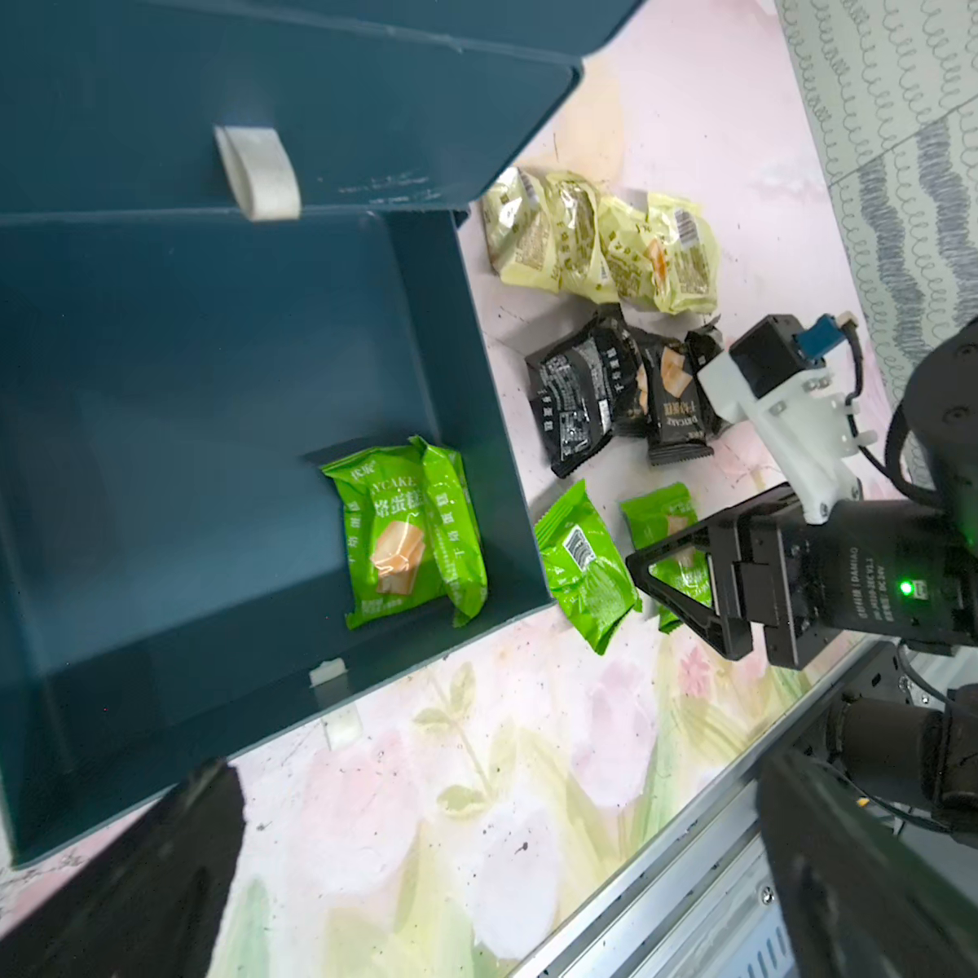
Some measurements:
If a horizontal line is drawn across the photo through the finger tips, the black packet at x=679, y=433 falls above it.
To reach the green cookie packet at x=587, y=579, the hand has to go right.
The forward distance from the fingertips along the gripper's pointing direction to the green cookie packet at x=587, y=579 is 18cm.
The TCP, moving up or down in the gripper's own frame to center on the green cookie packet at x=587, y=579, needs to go 10cm down.
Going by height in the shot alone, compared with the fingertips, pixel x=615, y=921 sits lower.
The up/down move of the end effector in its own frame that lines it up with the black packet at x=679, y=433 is 5cm down.
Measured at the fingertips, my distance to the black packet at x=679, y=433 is 30cm.
